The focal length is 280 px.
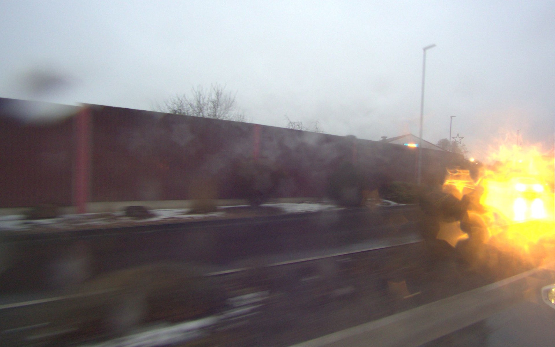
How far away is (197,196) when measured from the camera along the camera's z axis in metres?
9.49

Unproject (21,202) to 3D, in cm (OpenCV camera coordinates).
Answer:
(-751, 75, 827)

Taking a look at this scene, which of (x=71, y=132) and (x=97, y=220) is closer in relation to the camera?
(x=97, y=220)

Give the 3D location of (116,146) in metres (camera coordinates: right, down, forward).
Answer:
(-5.38, -0.92, 9.39)

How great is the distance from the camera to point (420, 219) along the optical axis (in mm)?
4898

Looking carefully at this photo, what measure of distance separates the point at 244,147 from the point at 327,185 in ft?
13.4

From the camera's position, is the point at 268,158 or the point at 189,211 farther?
the point at 268,158

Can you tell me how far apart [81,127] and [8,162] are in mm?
2062

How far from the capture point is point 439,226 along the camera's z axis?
4583mm

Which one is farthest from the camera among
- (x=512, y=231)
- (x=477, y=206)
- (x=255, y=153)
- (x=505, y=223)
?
(x=255, y=153)

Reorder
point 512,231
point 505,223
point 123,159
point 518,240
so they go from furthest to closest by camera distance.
point 123,159 → point 505,223 → point 512,231 → point 518,240

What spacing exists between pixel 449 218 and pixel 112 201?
9.54 m

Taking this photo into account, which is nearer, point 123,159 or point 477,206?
point 477,206

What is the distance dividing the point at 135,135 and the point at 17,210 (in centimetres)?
369

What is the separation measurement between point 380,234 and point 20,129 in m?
16.4

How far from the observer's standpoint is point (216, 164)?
11102 millimetres

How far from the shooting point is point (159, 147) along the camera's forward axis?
1002cm

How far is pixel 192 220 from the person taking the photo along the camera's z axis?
8.17 m

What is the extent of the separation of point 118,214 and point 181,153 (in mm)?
3247

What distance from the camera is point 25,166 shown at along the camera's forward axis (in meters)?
8.31

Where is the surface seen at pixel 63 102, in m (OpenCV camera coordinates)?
(-6.56, -2.14, 8.64)

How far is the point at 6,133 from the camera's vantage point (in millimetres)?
8058

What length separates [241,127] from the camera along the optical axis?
37.9 feet
